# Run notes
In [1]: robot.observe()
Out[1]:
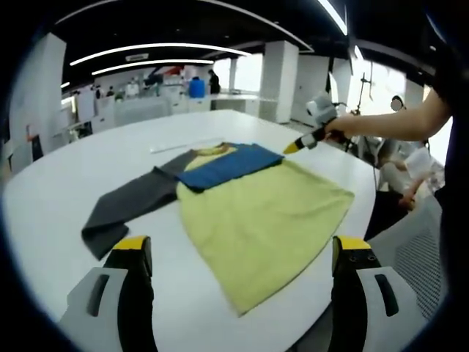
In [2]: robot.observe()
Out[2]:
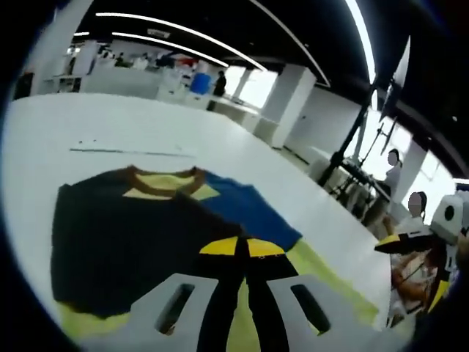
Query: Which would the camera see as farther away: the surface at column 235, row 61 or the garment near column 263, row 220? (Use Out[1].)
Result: the surface at column 235, row 61
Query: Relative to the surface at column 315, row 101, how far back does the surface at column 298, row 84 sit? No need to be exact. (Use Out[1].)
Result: 4.1 m
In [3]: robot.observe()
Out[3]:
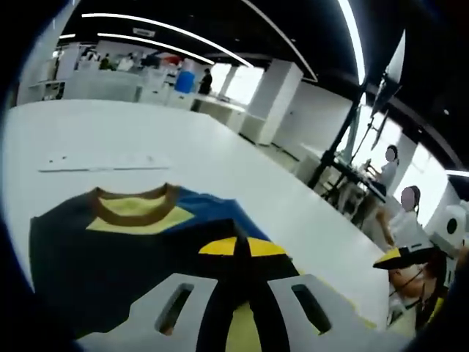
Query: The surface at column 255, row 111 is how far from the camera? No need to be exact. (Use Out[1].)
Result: 3.2 m
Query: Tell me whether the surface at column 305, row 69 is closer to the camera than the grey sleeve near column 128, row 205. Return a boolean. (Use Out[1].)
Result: false
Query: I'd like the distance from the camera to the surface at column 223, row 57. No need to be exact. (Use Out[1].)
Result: 5.4 m
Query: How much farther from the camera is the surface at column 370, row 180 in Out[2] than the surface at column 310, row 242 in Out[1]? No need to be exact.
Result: 0.3 m
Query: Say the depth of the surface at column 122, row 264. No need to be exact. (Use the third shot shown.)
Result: 0.1 m
